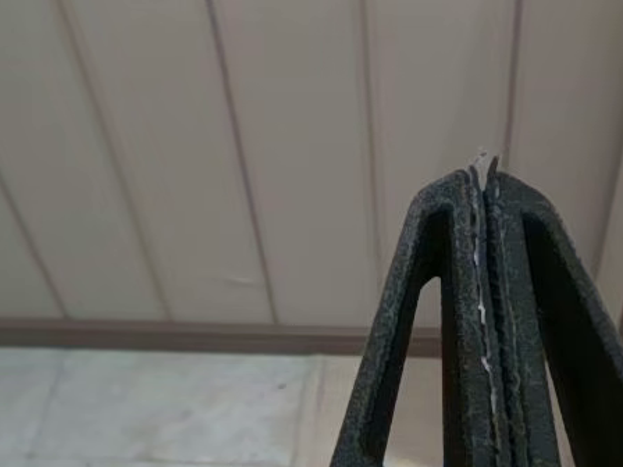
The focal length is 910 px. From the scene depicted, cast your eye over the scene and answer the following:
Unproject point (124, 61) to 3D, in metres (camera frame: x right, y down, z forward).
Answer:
(-0.147, -0.137, 0.739)

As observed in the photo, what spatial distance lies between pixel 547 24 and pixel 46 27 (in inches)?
15.20

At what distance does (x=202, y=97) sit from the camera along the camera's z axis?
0.761 meters

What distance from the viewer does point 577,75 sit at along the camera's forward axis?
701 millimetres

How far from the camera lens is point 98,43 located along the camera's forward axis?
730 mm

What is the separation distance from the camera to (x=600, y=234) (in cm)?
82.4

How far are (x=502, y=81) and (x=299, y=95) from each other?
0.166 meters

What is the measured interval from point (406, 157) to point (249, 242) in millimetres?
188

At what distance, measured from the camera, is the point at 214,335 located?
98.4 cm

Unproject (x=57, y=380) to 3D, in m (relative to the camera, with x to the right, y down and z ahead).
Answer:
(-0.263, 0.154, 0.975)

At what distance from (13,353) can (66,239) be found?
176 millimetres

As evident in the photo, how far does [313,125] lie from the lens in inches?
30.37

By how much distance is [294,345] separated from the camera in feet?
3.217

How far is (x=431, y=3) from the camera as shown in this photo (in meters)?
0.671

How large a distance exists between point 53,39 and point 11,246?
26.3 centimetres

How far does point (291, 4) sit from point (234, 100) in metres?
0.108

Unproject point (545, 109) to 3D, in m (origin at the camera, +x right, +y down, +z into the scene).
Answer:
(0.194, -0.102, 0.728)

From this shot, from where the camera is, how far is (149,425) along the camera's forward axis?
93.8 centimetres
